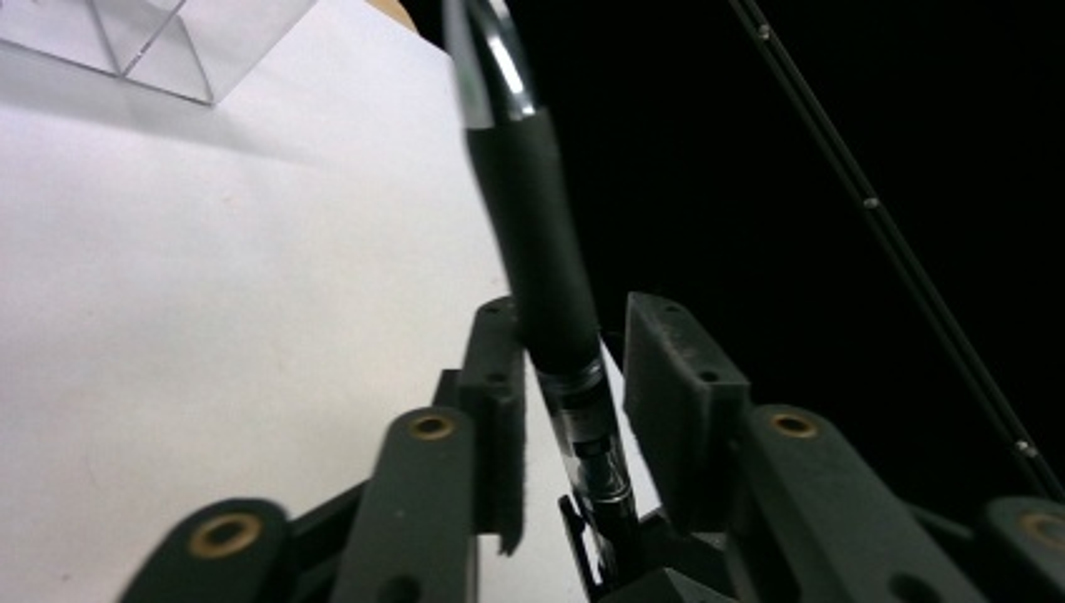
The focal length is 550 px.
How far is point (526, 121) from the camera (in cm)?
7.6
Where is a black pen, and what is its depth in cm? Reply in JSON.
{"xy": [511, 144], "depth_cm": 7.7}
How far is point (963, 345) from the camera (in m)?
0.889
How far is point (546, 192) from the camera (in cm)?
8.1
